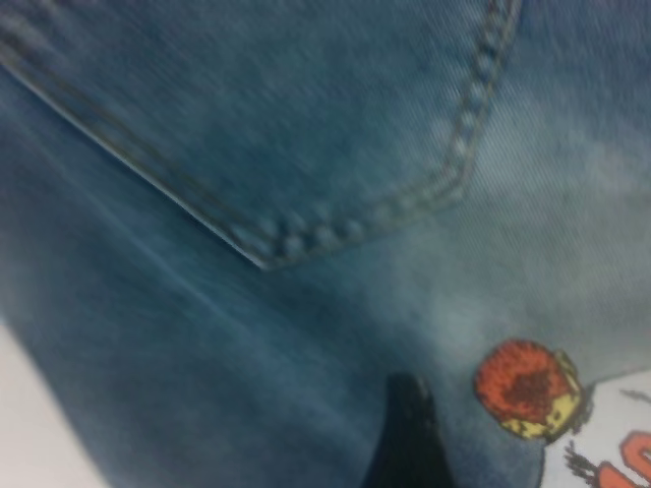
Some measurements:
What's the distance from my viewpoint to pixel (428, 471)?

approximately 8.8 cm

